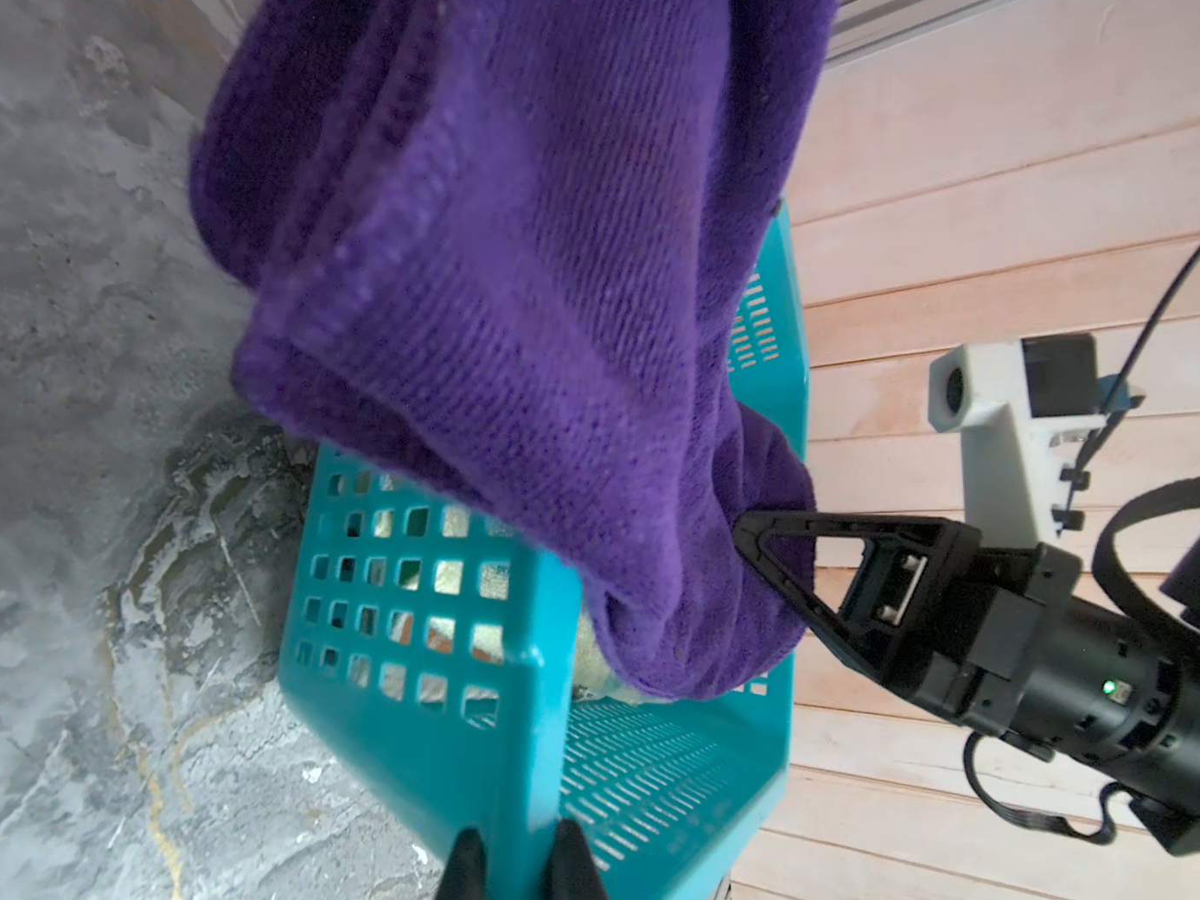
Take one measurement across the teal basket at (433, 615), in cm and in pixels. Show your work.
Actual size: about 14.2 cm
Edge pixels: (279, 676), (721, 878)
Size in pixels = sqrt((721 - 279)^2 + (878 - 676)^2) = 486 px
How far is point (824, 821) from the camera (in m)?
0.62
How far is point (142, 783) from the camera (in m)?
0.14
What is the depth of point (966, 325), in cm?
50.4
